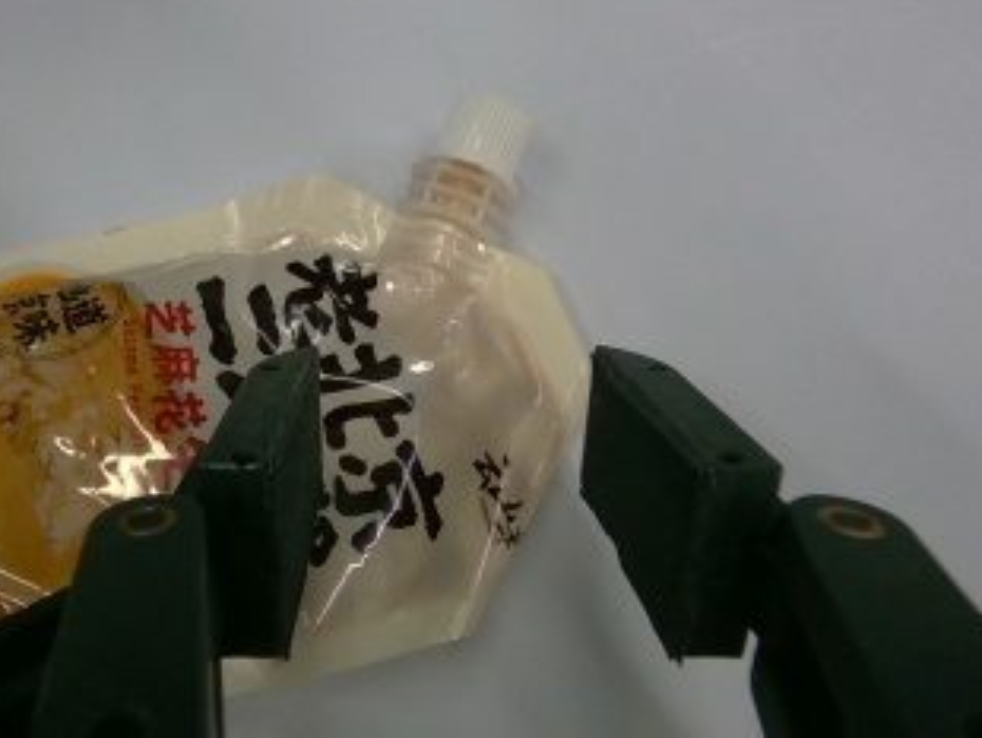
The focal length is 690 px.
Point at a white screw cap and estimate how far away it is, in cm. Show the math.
Pixel: (486, 131)
Opposite edges: (452, 117), (520, 150)
Apparent size = sqrt((520 - 452)^2 + (150 - 117)^2) = 76 px
True size: about 1.5 cm
Distance = focal length * true size / apparent size = 690 * 1.5 / 76 = 13.6 cm
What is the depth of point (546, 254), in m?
0.145
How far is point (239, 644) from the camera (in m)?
0.074
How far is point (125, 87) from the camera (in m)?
0.162
